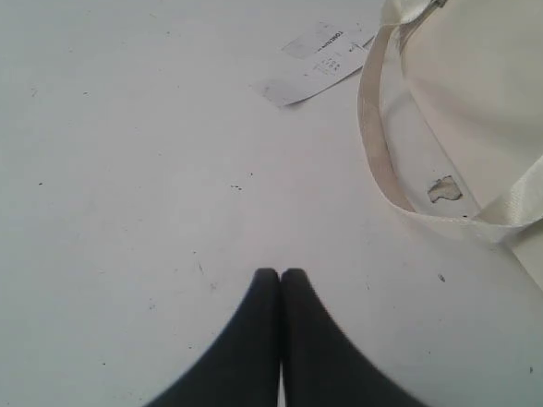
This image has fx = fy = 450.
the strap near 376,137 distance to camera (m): 0.345
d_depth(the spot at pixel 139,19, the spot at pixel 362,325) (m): 0.309
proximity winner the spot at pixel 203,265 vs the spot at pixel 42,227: spot at pixel 203,265
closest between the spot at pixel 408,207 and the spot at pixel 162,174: spot at pixel 408,207
